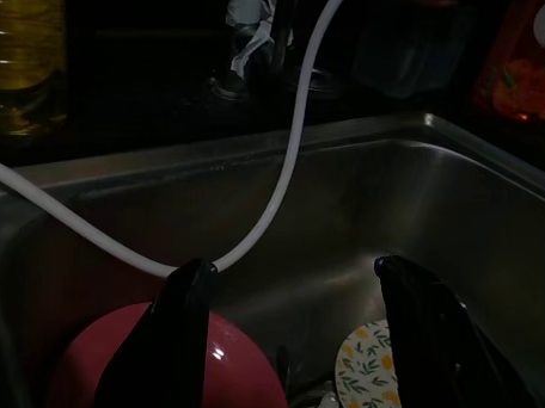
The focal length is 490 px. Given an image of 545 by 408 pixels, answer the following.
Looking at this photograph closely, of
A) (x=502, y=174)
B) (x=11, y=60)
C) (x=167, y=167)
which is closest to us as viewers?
(x=11, y=60)

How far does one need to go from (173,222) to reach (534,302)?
381mm

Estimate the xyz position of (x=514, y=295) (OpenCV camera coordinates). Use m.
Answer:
(0.260, 0.099, 0.528)

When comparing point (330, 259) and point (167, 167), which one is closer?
point (167, 167)

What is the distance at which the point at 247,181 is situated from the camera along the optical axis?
454mm

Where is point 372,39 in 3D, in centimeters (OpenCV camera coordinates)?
(11.5, -19.0, 56.2)

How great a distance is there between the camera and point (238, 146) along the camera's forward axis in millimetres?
442

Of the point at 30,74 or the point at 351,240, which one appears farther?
the point at 351,240

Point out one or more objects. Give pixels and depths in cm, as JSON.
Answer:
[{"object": "pink bowl", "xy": [247, 400], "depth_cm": 44.7}]

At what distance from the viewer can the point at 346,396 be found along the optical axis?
1.562ft

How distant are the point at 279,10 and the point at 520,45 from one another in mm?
300

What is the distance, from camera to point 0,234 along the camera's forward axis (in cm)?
30.4

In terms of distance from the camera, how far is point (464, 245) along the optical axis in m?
0.565

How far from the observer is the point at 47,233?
0.330 meters

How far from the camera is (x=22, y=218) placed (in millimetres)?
319

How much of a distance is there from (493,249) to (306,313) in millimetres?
217

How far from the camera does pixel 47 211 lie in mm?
329

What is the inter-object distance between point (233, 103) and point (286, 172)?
0.085 metres
